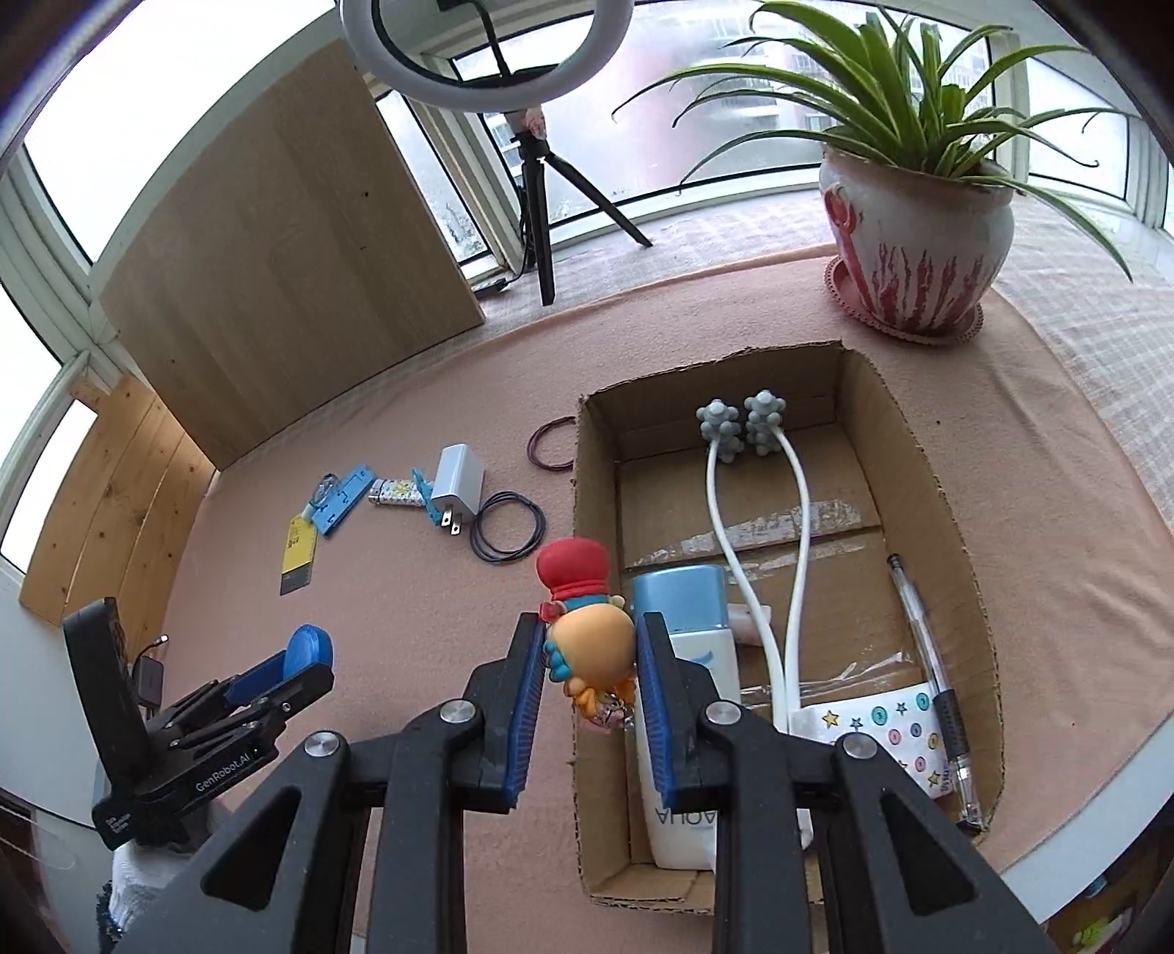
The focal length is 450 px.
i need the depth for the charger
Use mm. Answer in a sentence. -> The depth is 309 mm.
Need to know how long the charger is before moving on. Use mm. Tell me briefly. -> Best guess, 67 mm.
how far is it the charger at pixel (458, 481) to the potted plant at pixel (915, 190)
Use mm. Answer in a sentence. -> My estimate is 369 mm.
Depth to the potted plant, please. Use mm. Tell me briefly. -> Estimated at 170 mm.
